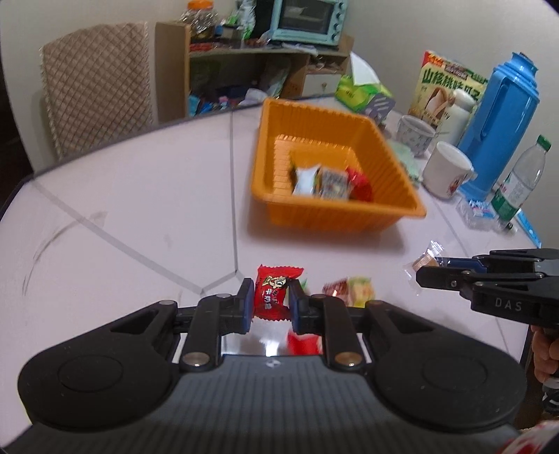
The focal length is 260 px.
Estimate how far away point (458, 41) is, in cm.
66.8
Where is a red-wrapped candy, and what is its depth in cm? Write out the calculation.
Position in the image: (272, 279)
Edges: (273, 320), (281, 266)
Apparent size = √((281 − 273)² + (320 − 266)²) = 55 px
Real size ≈ 3.3 cm
Distance from the camera = focal length × real size ÷ apparent size = 260 × 3.3 ÷ 55 = 15.6 cm
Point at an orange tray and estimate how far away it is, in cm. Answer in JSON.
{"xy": [301, 134], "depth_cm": 47.3}
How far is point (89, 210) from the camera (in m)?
0.296
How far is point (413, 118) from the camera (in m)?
0.518
